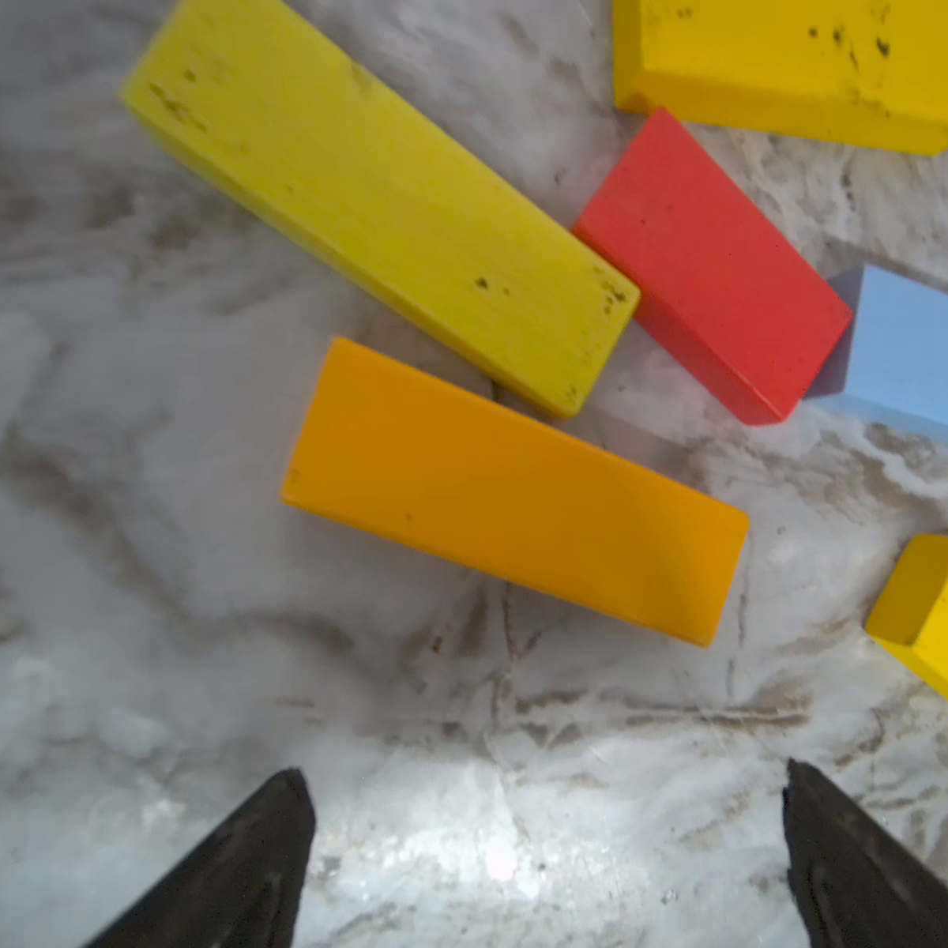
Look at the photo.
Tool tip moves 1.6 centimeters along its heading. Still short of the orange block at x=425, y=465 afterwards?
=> yes
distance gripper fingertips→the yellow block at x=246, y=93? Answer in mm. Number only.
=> 126
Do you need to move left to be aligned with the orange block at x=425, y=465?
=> yes
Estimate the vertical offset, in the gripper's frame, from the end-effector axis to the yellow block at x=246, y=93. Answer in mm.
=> 104 up
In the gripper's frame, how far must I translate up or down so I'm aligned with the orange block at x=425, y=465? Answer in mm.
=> 48 up
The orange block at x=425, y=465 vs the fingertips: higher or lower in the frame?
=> higher
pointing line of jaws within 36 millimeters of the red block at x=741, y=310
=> no
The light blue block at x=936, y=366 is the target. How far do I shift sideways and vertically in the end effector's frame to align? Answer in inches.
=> 3.8 right, then 2.2 up
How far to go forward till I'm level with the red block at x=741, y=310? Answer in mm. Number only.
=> 58
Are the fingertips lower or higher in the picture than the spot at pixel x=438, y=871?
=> higher
